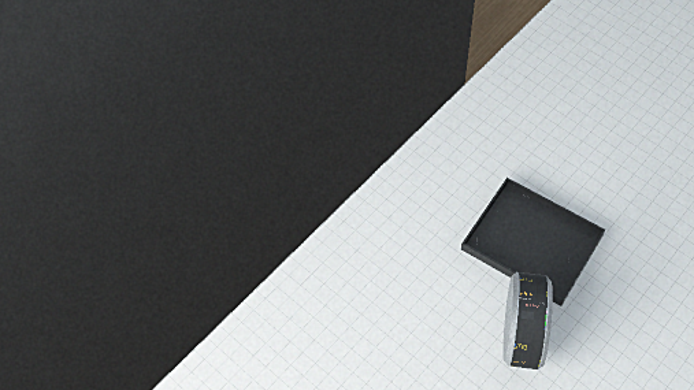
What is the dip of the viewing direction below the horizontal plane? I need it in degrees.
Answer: 59
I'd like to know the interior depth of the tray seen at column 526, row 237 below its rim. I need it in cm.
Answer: 1
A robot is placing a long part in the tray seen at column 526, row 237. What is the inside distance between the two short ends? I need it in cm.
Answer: 11
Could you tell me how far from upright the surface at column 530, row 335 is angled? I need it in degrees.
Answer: 47
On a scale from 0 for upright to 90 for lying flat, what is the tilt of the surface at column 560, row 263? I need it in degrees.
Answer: 90
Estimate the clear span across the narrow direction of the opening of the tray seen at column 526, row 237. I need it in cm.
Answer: 9
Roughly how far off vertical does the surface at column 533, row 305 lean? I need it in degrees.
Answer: 83
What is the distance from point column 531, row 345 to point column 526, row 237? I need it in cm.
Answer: 16
